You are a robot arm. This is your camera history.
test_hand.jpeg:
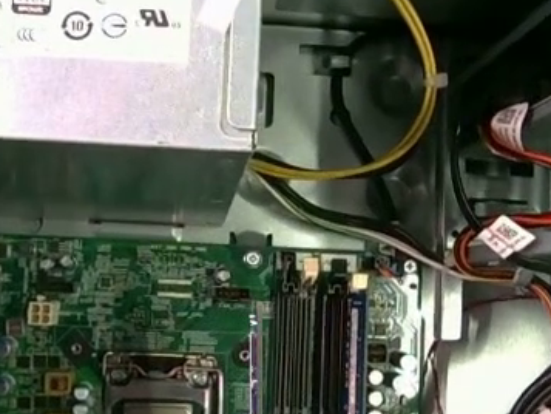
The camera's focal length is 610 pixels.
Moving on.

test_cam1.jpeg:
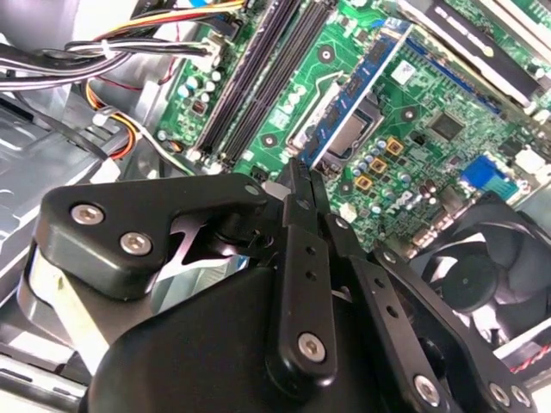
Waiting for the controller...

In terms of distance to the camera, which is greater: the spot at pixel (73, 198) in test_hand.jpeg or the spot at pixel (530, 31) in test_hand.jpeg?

the spot at pixel (530, 31) in test_hand.jpeg

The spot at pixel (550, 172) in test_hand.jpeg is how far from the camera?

12.1 inches

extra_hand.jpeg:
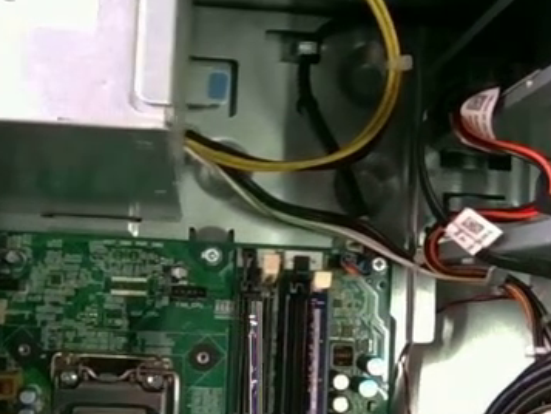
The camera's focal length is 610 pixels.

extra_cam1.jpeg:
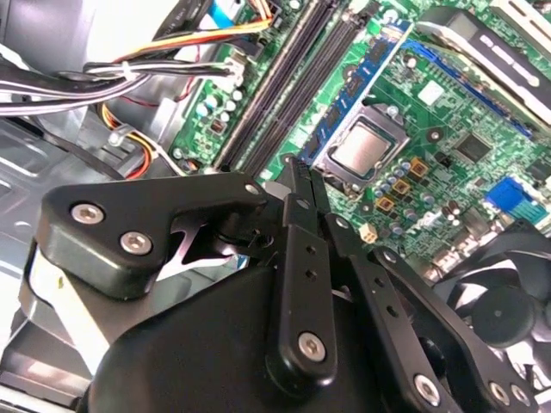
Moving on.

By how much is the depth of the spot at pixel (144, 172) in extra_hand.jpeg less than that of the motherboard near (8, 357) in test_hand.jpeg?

3.5 inches

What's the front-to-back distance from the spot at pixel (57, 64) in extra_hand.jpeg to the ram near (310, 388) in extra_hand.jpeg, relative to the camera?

4.8 inches

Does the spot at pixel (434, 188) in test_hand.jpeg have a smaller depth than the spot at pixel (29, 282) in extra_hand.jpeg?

no

